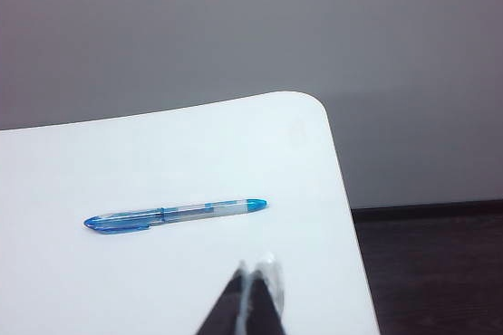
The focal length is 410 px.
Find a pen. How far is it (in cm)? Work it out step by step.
Position in the image: (137, 220)
Edges: (87, 226), (266, 205)
Apparent size = √((266 − 87)² + (226 − 205)²) = 180 px
Actual size ≈ 15.3 cm
Depth = focal length × actual size ÷ apparent size = 410 × 15.3 ÷ 180 = 34.9 cm
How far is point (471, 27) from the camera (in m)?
0.782
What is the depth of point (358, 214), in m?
1.109
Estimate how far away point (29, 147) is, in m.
0.449
